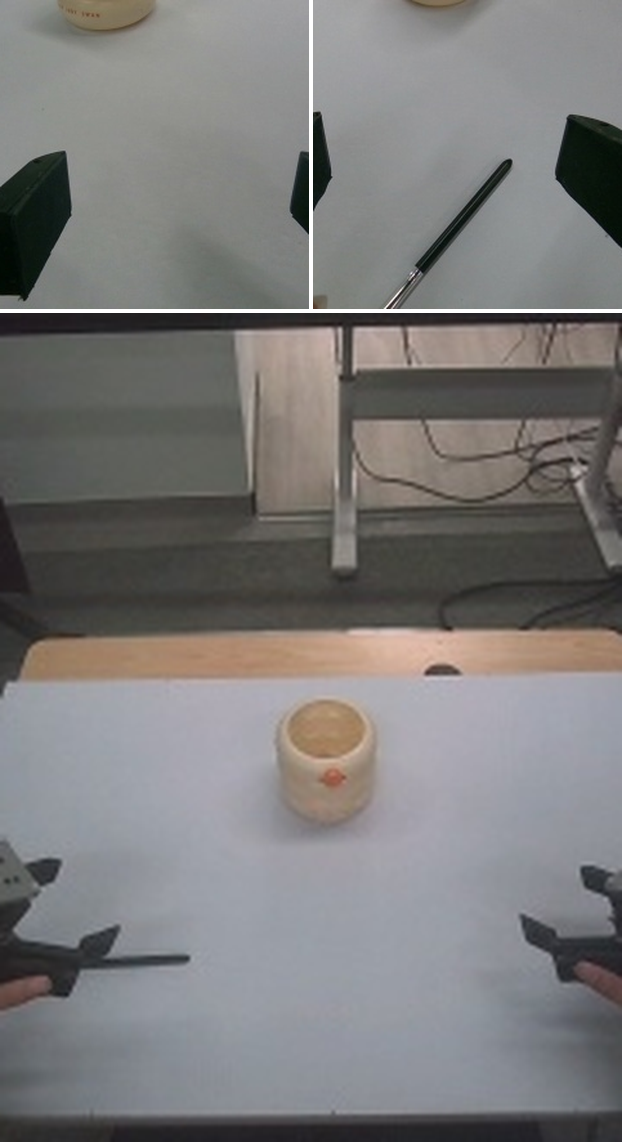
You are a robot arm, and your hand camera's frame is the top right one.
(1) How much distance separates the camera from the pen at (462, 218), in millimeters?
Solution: That's 195 millimeters.
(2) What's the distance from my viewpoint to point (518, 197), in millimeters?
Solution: That's 207 millimeters.
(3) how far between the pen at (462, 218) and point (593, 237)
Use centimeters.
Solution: They're about 8.7 centimeters apart.
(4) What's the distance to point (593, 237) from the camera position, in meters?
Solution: Depth: 0.199 meters.
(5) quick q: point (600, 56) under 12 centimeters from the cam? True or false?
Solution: False
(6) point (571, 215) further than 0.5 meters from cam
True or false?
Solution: False
